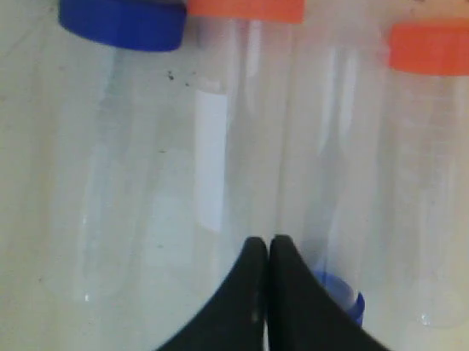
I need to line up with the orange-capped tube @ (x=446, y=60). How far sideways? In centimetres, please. Looks like 5.0 centimetres right.
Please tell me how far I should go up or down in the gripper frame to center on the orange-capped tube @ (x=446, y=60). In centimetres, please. Go 5.6 centimetres up.
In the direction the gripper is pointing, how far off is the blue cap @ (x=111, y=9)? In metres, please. Looks like 0.015 metres.
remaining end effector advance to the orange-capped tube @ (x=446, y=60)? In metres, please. Roughly 0.020 metres ahead of the tips.
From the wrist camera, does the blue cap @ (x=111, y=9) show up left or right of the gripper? Left, I think.
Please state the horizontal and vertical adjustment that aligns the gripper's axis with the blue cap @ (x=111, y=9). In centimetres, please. You'd move 4.1 centimetres left and 6.9 centimetres up.
